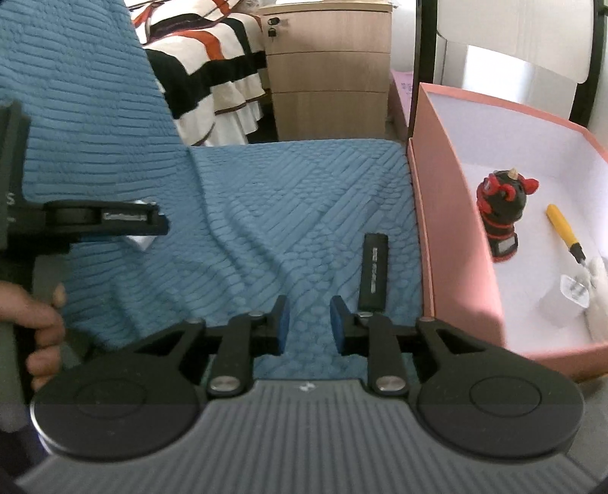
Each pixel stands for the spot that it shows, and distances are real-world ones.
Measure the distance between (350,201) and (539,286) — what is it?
24.7 centimetres

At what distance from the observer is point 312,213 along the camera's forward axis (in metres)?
0.322

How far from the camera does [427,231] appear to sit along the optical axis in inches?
10.06

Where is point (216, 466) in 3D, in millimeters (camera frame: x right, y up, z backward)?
(-15, -38, -33)

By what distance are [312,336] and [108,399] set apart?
199mm

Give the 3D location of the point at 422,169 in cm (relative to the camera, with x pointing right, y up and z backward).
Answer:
(12.8, 7.6, -29.7)

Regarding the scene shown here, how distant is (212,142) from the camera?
640 mm

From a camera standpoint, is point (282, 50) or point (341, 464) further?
point (282, 50)

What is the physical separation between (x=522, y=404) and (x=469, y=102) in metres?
0.375

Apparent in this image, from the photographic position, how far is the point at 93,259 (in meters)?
0.268

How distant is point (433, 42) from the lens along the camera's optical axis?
280mm

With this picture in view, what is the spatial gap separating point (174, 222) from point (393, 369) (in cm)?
34.9

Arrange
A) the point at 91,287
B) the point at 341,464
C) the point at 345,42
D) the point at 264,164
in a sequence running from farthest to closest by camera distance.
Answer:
the point at 345,42 → the point at 264,164 → the point at 91,287 → the point at 341,464

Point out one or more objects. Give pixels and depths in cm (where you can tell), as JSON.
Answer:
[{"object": "pink box", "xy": [452, 243], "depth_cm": 18.4}, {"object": "small white plug", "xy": [566, 302]}]

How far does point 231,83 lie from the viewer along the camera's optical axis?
64.1cm

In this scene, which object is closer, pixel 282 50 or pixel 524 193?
pixel 524 193

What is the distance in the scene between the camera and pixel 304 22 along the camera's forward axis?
68.1 centimetres

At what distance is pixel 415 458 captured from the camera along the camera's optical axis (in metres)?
0.034
